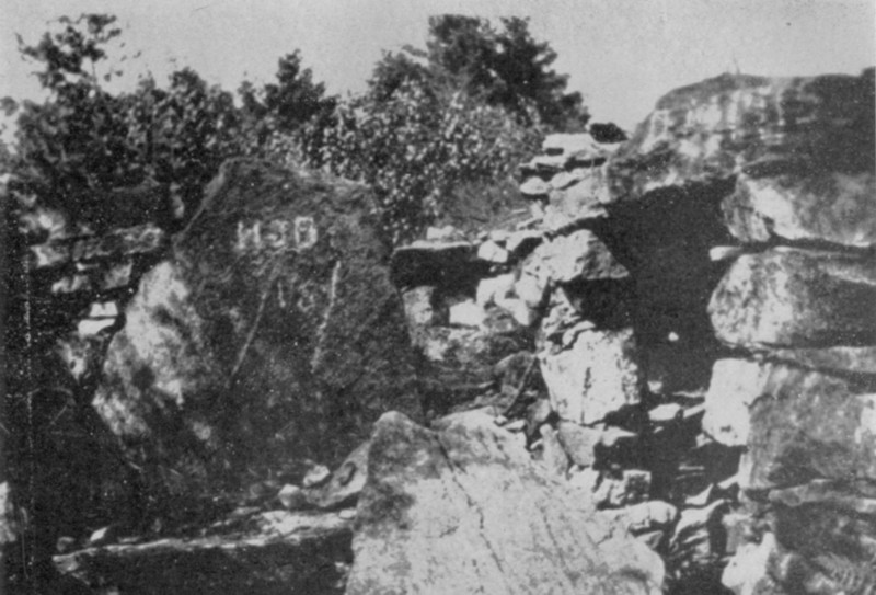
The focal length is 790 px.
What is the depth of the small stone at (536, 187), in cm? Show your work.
Edges: (519, 186), (549, 187)
Actual size ~ 17.0 cm
Apparent size = sqrt((549 - 519)**2 + (187 - 186)**2) = 30 px
Distance from the camera = focal length * actual size / apparent size = 790 * 17.0 / 30 = 447.7 cm
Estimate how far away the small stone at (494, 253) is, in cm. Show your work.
Edges: (478, 246), (508, 259)
Actual size ~ 16.4 cm
Apparent size = sqrt((508 - 478)**2 + (259 - 246)**2) = 33 px
Distance from the camera = focal length * actual size / apparent size = 790 * 16.4 / 33 = 392.6 cm
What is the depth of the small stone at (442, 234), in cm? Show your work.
Edges: (425, 233), (463, 233)
Actual size ~ 22.0 cm
Apparent size = 463 - 425 = 38 px
Distance from the camera = focal length * actual size / apparent size = 790 * 22.0 / 38 = 457.4 cm
